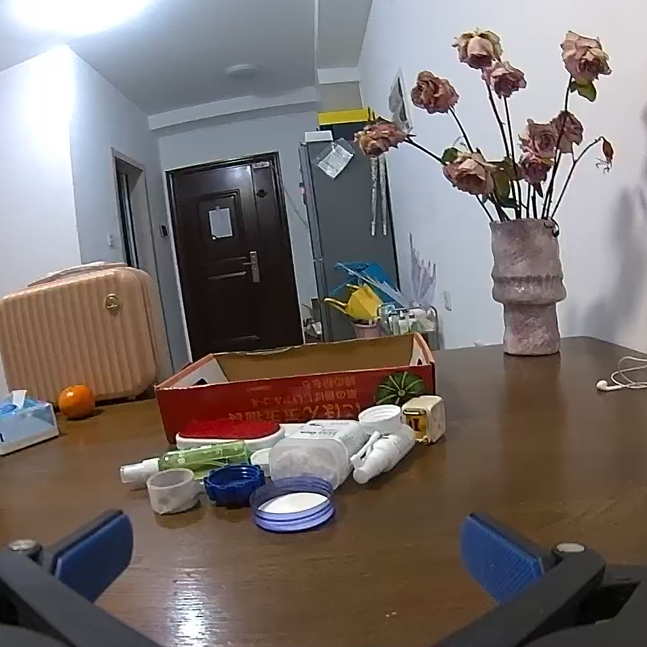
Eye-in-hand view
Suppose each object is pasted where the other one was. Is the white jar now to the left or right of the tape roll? left
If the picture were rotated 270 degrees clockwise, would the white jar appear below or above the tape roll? above
